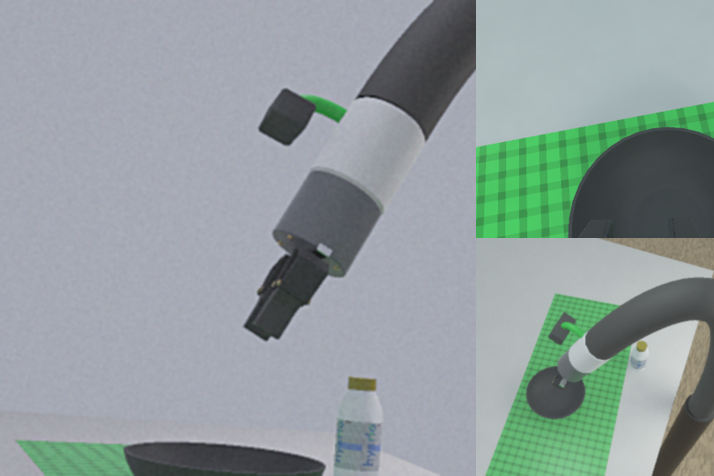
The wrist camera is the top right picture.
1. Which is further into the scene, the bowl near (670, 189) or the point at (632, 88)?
That's the point at (632, 88).
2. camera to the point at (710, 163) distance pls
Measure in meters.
Estimated at 0.279 m.
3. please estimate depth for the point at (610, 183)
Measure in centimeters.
It's about 29.9 cm away.
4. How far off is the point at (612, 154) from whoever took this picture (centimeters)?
Estimated at 29.1 cm.
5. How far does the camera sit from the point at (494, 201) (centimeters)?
It's roughly 34.3 cm from the lens.
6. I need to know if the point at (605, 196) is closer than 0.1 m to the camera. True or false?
False.
